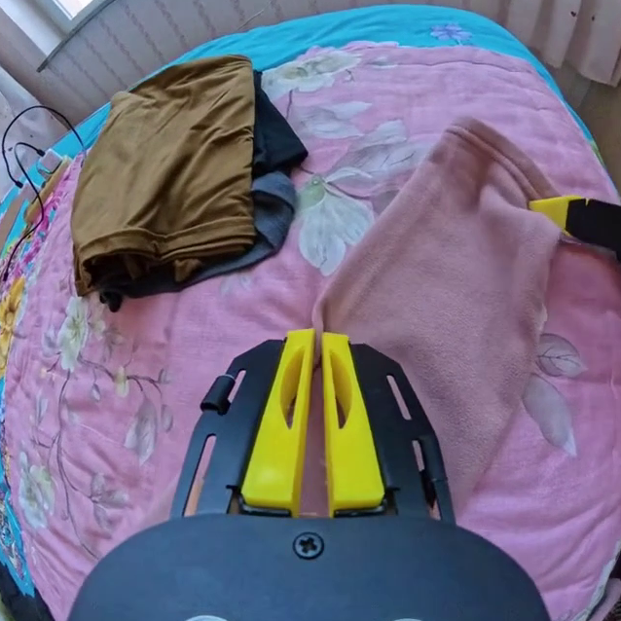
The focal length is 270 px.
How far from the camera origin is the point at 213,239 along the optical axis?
0.209m

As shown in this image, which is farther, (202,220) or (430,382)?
(202,220)

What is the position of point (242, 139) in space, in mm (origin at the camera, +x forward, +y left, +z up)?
(230, 65, 163)

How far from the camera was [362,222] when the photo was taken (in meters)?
0.194

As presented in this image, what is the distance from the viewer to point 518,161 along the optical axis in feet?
0.552

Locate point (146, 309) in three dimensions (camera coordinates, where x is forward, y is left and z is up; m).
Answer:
(0.225, 0.149, 0.003)

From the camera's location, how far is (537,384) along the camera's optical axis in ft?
0.426

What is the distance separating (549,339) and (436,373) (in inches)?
3.26

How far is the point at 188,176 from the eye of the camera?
0.222 metres

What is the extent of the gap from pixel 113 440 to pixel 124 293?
140 mm

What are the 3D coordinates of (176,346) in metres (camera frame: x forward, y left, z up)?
(0.203, 0.107, -0.027)

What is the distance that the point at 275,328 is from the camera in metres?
0.185

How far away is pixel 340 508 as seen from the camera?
56mm

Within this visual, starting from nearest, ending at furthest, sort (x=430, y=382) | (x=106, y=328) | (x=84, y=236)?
(x=430, y=382) → (x=84, y=236) → (x=106, y=328)

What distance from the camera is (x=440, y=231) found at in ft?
0.590

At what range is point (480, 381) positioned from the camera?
13.8 centimetres

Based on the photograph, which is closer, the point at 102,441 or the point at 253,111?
the point at 102,441

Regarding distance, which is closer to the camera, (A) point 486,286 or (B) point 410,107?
(A) point 486,286

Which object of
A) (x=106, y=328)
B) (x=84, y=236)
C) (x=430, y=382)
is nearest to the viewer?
(x=430, y=382)

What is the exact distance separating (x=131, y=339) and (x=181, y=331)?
64mm

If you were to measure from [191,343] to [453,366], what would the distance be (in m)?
0.185

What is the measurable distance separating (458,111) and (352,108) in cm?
10.5

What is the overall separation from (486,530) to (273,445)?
155 millimetres
